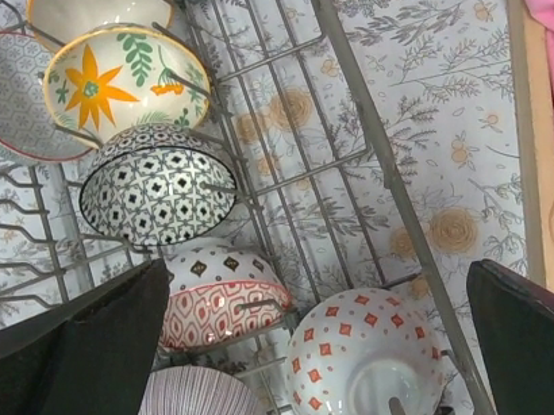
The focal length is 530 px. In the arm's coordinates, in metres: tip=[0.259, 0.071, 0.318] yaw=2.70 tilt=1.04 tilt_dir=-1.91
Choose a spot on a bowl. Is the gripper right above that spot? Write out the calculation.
Bowl: pixel (364, 348)
Spot straight below the gripper: (378, 283)
Error right in the picture ≈ -0.003 m
Error up in the picture ≈ -0.042 m
Picture right, in the arm's axes = (cos(yaw), sin(yaw)) = (cos(2.70), sin(2.70)) = (-0.904, 0.427)
Picture up, in the arm's axes = (-sin(yaw), cos(yaw)) = (-0.427, -0.904)
Move = error right × picture right + error up × picture up = -0.003 × (-0.904, 0.427) + (-0.042) × (-0.427, -0.904) = (0.021, 0.037) m
New position = tip + move = (0.259, 0.071) + (0.021, 0.037) = (0.280, 0.108) m
Distance to move = √(0.021² + 0.037²) = 0.043 m
Lined up (within 0.02 m)? 0.043 ≥ 0.02, so no
